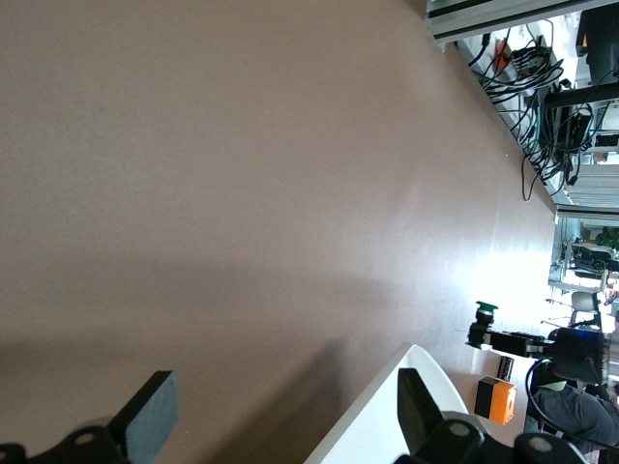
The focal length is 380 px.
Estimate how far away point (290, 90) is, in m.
0.325
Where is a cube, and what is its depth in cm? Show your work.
Position in the image: (495, 398)
Edges: (492, 420), (498, 379)
Size in pixels = √((498 - 492)² + (420 - 379)²) = 41 px
Physical size ≈ 9.1 cm
Depth = focal length × physical size / size in pixels = 380 × 9.1 / 41 = 84.3 cm
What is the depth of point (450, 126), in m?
0.591
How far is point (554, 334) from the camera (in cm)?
59.9
